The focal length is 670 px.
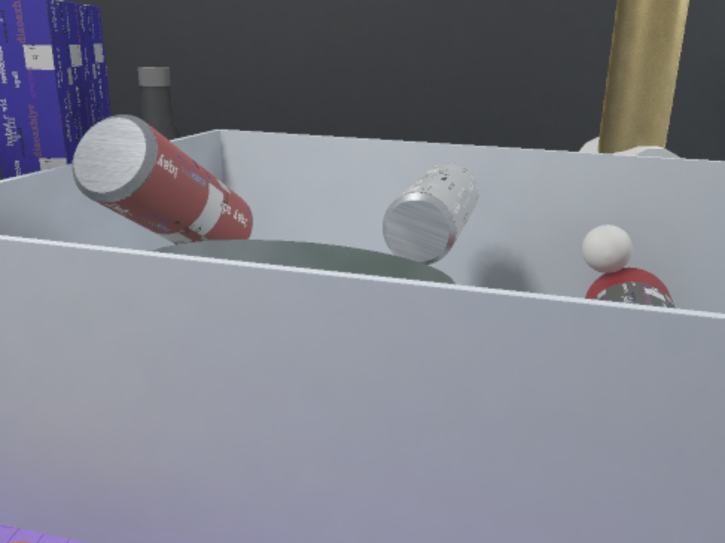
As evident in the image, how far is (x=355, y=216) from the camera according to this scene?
2.282 ft

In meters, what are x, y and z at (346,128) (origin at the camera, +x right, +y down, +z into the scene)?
(-0.025, -0.223, 1.042)

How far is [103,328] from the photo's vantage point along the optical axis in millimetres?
325

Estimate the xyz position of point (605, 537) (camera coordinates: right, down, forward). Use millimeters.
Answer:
(104, 114, 283)

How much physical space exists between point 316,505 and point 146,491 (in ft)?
0.304

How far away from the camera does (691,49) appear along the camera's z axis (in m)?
0.957

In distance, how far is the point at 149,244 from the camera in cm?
61.0

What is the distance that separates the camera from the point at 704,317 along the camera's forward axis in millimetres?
242

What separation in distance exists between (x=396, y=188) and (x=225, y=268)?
1.306 ft

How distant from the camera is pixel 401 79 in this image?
1010 mm

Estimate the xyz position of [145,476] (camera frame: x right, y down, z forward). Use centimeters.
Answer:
(-11.0, 10.4, 34.8)

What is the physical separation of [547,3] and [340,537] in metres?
0.864

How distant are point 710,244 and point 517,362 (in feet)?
1.399

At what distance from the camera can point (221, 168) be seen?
72.0cm

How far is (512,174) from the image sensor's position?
63.5 centimetres

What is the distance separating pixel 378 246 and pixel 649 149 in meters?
0.288

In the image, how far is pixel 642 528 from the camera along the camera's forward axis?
277mm
